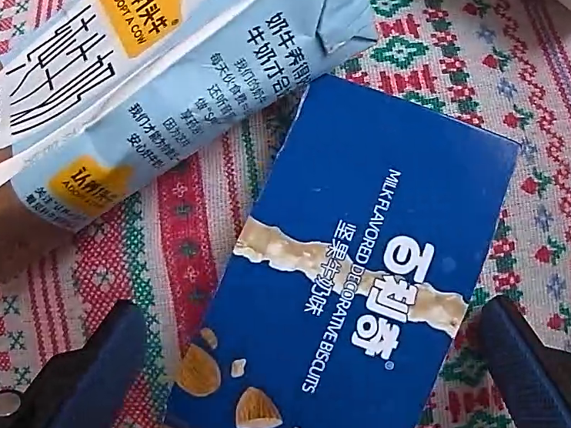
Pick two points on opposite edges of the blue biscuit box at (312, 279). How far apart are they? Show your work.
Real size ≈ 5.4 cm
Edge pixels: (234, 244), (453, 342)
Apparent size = √((453 - 234)² + (342 - 244)²) = 240 px
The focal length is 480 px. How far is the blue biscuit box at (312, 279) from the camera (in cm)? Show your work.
Depth = focal length × real size / apparent size = 480 × 5.4 / 240 = 10.8 cm
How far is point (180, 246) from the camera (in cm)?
12.6
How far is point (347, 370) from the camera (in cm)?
9.8
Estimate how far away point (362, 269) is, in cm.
10.3
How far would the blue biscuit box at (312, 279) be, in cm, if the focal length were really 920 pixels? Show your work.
Depth = focal length × real size / apparent size = 920 × 5.4 / 240 = 20.7 cm
